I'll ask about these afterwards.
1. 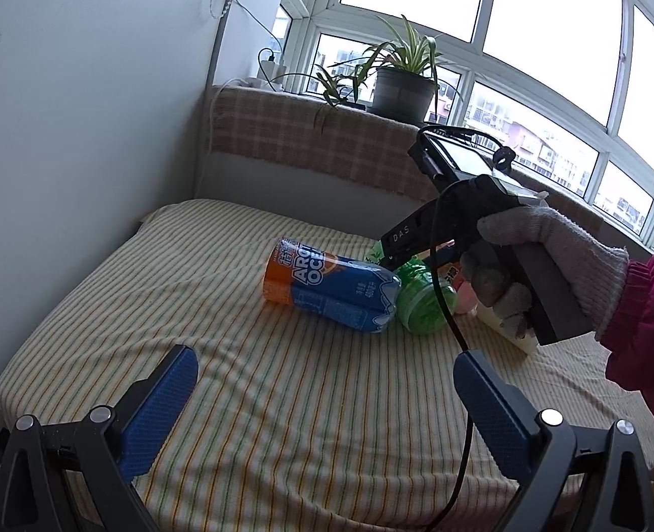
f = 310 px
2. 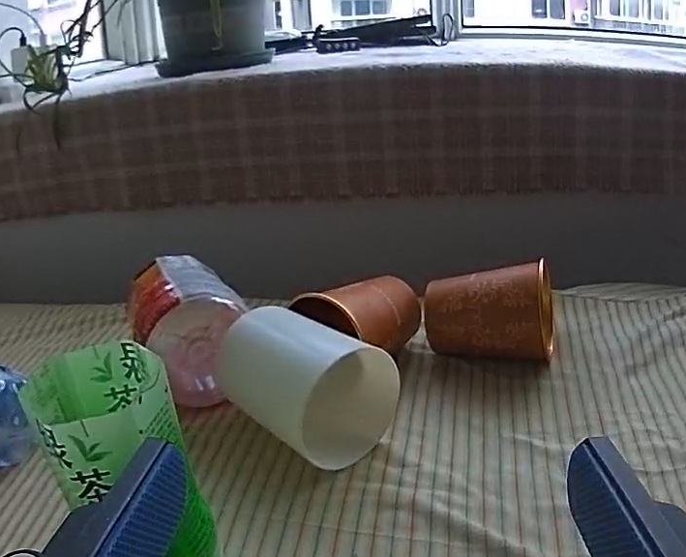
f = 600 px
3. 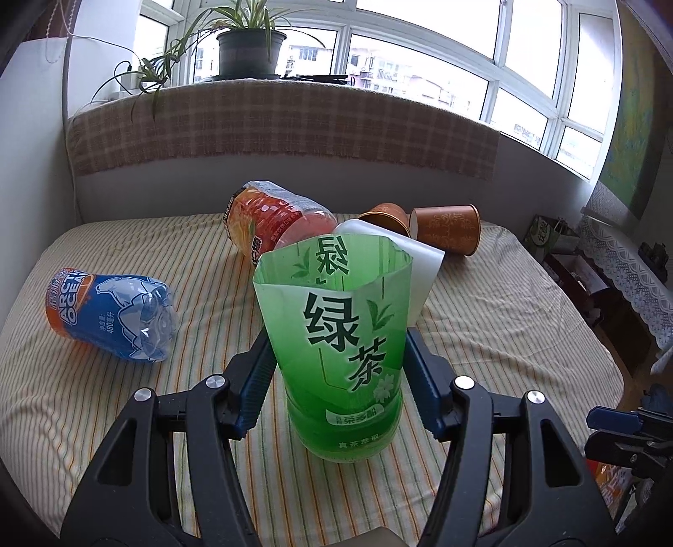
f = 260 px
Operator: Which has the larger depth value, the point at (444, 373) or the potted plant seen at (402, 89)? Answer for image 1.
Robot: the potted plant seen at (402, 89)
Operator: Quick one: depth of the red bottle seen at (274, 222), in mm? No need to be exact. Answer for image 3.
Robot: around 196 mm
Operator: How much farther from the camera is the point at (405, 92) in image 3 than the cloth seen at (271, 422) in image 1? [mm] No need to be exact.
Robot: 854 mm
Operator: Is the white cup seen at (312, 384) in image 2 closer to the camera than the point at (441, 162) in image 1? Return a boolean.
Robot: false
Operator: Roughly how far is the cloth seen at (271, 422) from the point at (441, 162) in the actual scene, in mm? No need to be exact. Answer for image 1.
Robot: around 237 mm
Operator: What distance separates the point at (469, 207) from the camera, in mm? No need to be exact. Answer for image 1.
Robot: around 203 mm
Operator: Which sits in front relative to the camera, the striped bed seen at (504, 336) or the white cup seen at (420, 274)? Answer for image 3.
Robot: the white cup
